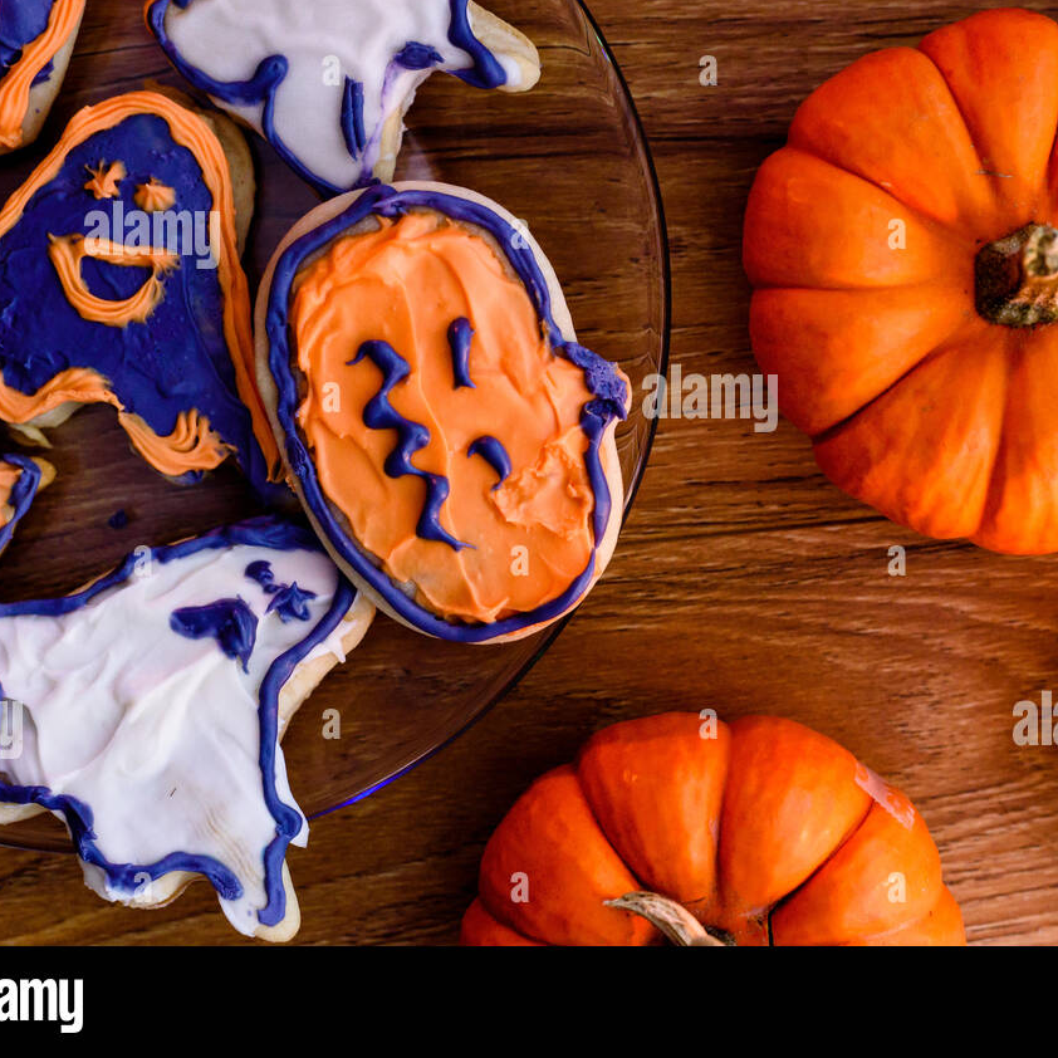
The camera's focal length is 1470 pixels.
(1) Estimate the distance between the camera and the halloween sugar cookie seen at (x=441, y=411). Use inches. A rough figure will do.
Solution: 9 inches.
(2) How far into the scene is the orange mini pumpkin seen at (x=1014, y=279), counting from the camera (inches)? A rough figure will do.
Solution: 9 inches.
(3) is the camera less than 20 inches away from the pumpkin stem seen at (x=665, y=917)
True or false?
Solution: True.
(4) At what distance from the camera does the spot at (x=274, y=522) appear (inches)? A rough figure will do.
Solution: 9 inches.
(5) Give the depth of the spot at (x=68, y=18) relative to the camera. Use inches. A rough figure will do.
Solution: 9 inches.
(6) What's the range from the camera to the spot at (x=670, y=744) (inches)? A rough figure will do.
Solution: 9 inches.
